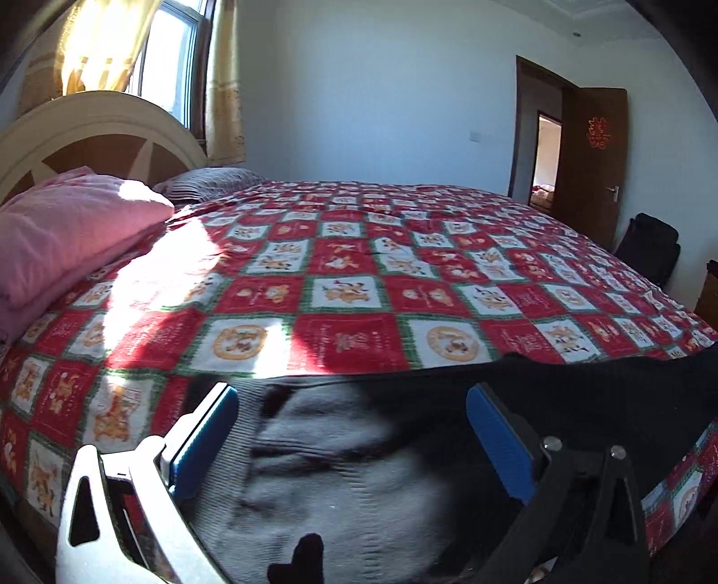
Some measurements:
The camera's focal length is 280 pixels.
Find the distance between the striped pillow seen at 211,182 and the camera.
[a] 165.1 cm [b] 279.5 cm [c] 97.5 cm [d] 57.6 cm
[c] 97.5 cm
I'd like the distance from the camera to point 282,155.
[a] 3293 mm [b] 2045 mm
[b] 2045 mm
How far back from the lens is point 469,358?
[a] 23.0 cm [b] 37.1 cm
[a] 23.0 cm
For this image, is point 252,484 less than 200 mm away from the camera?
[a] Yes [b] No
[a] Yes
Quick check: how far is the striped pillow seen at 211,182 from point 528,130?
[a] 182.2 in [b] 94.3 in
[a] 182.2 in
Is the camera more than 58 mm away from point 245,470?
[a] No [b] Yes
[b] Yes
